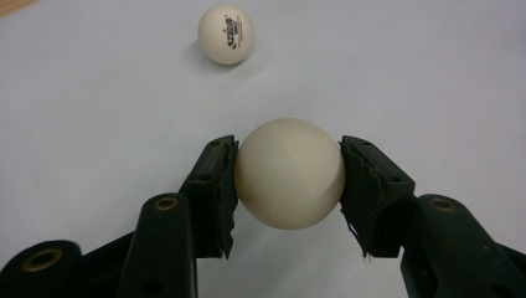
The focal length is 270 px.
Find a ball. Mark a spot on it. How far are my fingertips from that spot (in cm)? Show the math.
Where the fingertips would meet: at (286, 167), depth ≈ 11.4 cm
Ball: at (289, 167), depth ≈ 8.4 cm
Ahead = object depth - fingertip depth = 8.4 - 11.4 = -3.0 cm
Right of the fingertips ≈ -0.1 cm
Down from the fingertips ≈ -0.2 cm
Distance = √(ahead² + right² + down²) = √((-3.0)² + (-0.1)² + (-0.2)²) = 3.0 cm
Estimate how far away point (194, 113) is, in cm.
18.9
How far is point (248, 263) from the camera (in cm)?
15.0
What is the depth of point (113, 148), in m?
0.178
